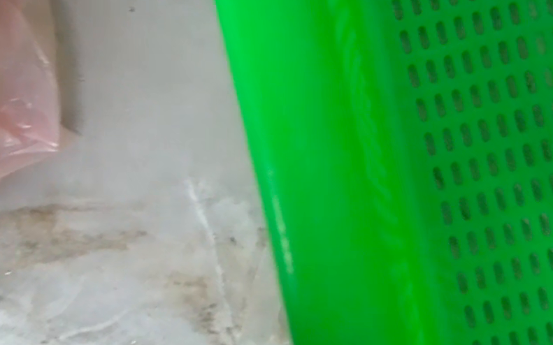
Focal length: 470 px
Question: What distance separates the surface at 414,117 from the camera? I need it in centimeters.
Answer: Approx. 16.1 cm.

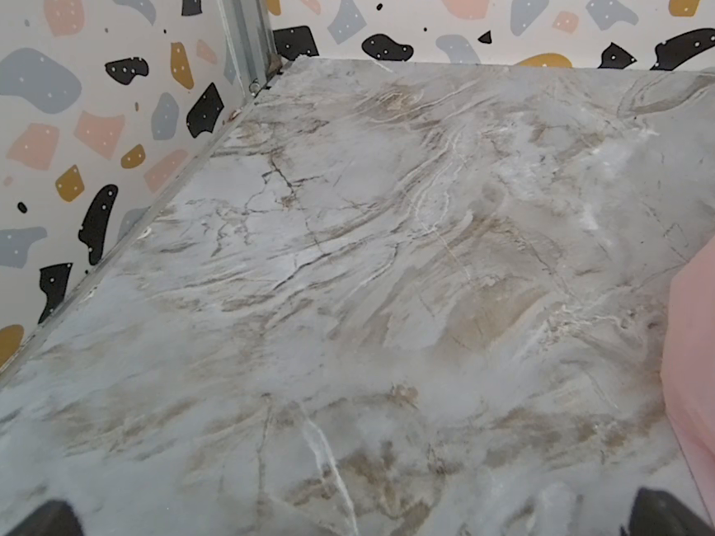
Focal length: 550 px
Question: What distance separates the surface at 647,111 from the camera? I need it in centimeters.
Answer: Approx. 36.8 cm.

